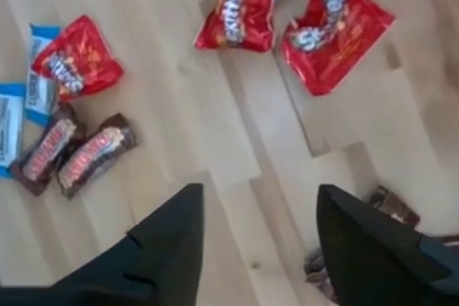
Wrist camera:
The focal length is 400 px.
To fit around the crinkly red candy packet at (74, 61), the fingers should spread six centimetres.
